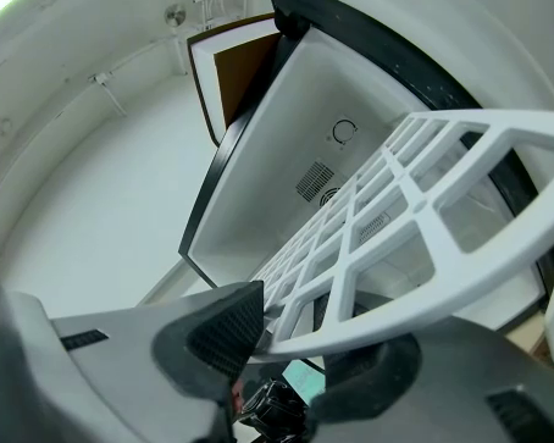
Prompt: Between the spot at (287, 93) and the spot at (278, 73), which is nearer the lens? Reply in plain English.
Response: The spot at (278, 73) sits closer.

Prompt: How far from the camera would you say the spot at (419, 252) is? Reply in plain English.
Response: Roughly 32.9 cm.

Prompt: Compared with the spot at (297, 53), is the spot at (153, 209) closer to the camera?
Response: Nope.

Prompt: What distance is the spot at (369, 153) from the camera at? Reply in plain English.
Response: Close to 29.7 cm.

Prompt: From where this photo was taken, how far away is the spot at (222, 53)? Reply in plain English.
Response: Close to 10.0 cm.

